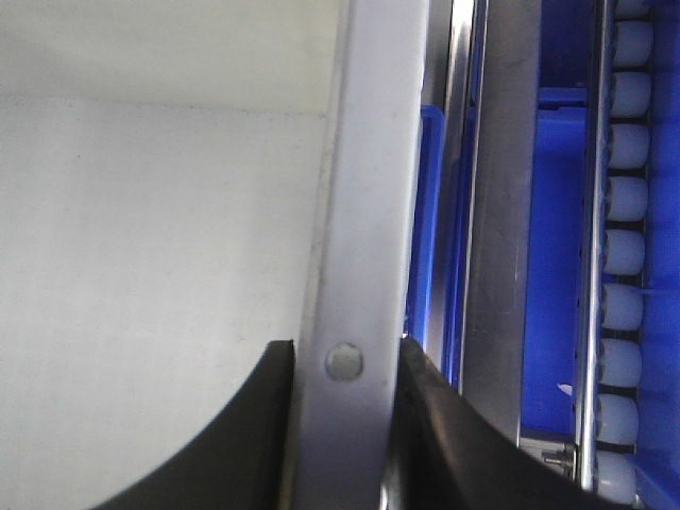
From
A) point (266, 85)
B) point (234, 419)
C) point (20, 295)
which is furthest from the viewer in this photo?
point (20, 295)

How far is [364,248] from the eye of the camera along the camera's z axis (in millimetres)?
95

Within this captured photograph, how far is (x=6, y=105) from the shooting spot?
348 millimetres

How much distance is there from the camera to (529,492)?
64 mm

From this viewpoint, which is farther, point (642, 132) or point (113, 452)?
point (642, 132)

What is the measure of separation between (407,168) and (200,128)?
0.26 meters

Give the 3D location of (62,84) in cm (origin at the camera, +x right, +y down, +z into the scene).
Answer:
(-17.0, -9.3, 32.1)

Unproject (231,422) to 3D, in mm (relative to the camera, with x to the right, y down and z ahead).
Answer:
(-18, 29, 83)

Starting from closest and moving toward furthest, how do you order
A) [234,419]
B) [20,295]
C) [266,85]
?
[234,419] → [266,85] → [20,295]

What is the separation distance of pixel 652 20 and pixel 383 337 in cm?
37.5

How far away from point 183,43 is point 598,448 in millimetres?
336

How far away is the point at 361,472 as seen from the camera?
0.300 ft

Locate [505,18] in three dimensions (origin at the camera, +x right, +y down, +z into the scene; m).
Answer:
(0.106, -0.142, 0.344)

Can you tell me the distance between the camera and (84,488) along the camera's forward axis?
1.002ft

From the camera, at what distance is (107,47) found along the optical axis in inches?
10.68

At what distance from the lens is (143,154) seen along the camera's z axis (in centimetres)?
33.2

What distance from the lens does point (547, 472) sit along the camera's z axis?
6.8cm

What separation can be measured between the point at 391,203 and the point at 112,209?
280 mm

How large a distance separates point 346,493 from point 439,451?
24mm

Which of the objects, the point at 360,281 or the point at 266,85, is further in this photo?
the point at 266,85

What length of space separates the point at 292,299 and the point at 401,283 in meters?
0.22

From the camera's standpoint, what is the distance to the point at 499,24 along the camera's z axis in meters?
0.34

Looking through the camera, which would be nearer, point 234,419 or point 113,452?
point 234,419
